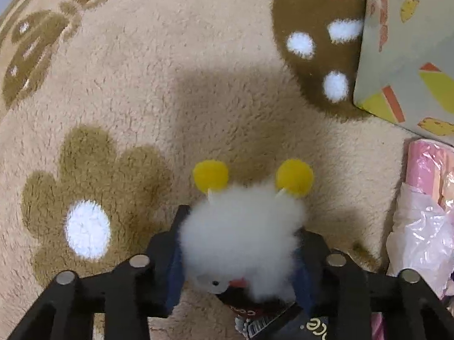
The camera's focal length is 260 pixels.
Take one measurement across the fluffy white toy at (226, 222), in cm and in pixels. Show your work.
True size ≈ 4.3 cm
Edges: (188, 216), (295, 234)
Apparent size = sqrt((295 - 188)^2 + (234 - 216)^2) = 109 px
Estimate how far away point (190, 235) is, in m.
0.09
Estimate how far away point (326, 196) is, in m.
0.13
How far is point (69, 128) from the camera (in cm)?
13.5
